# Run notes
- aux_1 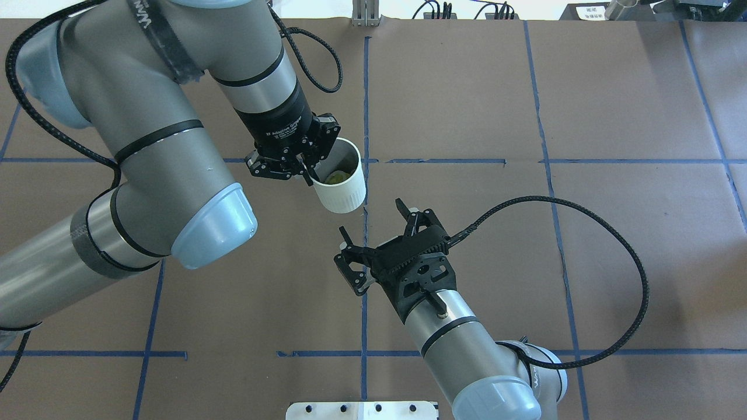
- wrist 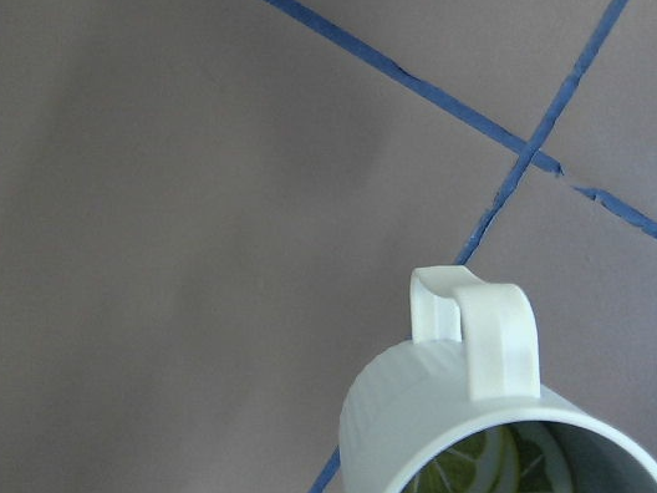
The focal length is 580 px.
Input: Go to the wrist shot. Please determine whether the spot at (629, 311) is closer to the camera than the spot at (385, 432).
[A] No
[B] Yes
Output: A
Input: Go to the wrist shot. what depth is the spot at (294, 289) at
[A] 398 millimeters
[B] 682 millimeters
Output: A
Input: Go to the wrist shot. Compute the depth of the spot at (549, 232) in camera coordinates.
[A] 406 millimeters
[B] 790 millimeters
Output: A
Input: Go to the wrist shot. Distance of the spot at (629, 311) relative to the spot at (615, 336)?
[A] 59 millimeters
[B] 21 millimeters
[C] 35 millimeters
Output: B
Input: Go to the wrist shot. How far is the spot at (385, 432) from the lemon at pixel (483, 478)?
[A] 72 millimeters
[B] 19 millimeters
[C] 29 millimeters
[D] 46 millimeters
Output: D
